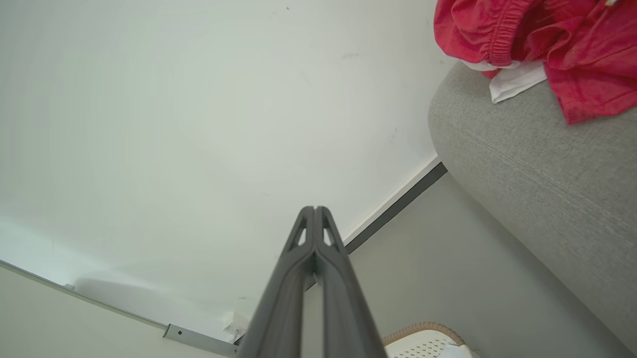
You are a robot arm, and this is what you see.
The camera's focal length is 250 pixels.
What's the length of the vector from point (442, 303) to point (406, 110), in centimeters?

46.4

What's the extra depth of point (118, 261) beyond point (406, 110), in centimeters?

21.2

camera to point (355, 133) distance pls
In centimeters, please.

63.6

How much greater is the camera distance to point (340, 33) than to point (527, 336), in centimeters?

13.0

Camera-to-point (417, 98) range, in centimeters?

59.7

